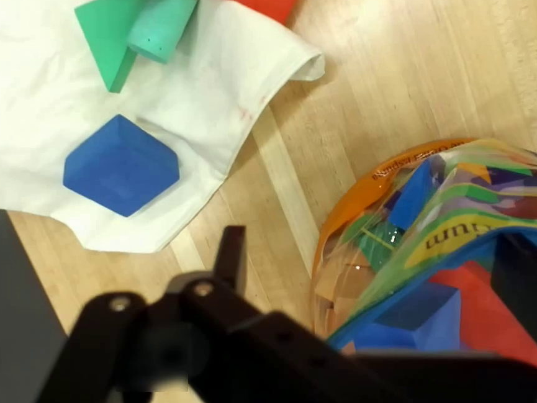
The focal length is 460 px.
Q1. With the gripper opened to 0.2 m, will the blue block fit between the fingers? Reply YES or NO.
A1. YES

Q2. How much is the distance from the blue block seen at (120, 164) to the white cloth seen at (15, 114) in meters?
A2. ~0.111 m

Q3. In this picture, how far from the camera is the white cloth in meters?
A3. ~0.421 m

